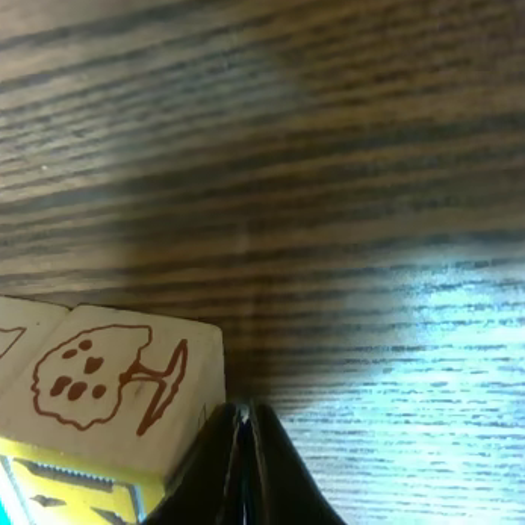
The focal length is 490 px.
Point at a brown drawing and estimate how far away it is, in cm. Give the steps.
Pixel: (93, 365)
Opposite edges: (35, 371), (179, 383)
Span in pixels = √((179 - 35)² + (383 - 371)²) = 144 px
Physical span ≈ 2.5 cm
Depth = focal length × physical span / span in pixels = 490 × 2.5 / 144 = 8.5 cm
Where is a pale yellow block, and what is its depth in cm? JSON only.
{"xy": [90, 428], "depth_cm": 7.2}
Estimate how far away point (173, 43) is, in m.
0.064
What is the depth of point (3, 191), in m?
0.084
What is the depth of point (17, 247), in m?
0.090
